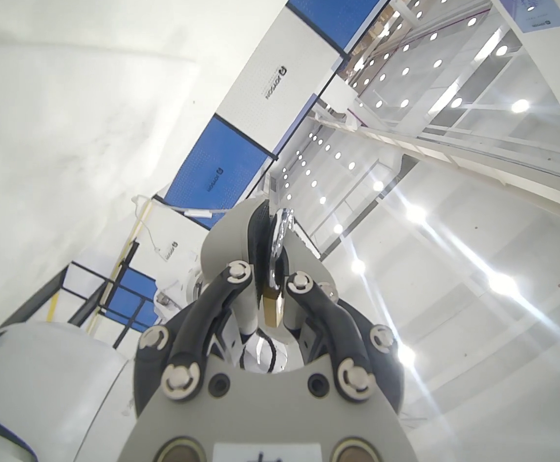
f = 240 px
The spot at [499, 351] — depth? Use m. Leave out the unit.
4.97
Which is farther out, the spot at [450, 319] or the spot at [129, 129]?
spot at [450, 319]
Please determine how far apart the spot at [129, 129] and the spot at [459, 183] are. Use m. Leave out the unit.
8.30
How far away does the spot at [524, 196] sit from the point where this was shot? Use m. Leave out the unit.
5.09
